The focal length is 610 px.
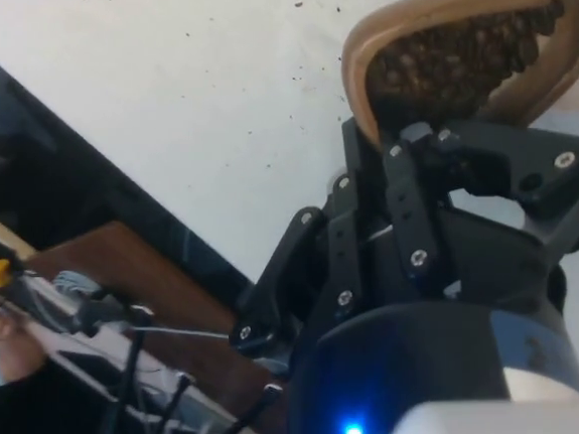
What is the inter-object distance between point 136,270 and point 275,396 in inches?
13.01

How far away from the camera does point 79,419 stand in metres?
2.410

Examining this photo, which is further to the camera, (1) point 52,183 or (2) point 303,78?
(1) point 52,183

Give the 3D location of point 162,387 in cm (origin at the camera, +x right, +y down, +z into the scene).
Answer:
(-28.5, 38.3, 139.0)

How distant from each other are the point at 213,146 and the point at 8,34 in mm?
196

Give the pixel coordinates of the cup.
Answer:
[462,48]

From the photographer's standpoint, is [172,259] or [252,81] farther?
[172,259]

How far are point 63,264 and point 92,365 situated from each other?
24.35 inches

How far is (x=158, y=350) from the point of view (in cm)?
117.3

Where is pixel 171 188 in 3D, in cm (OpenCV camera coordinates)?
(-11.7, -2.8, 61.0)

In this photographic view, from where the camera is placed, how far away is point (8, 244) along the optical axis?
1.120 m

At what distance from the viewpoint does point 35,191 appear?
1.214 m

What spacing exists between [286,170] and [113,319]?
0.597 meters

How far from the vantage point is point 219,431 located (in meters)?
1.507

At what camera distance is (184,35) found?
436 mm

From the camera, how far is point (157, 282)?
0.913 m

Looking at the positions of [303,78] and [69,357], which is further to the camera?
[69,357]

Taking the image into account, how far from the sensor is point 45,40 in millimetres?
510
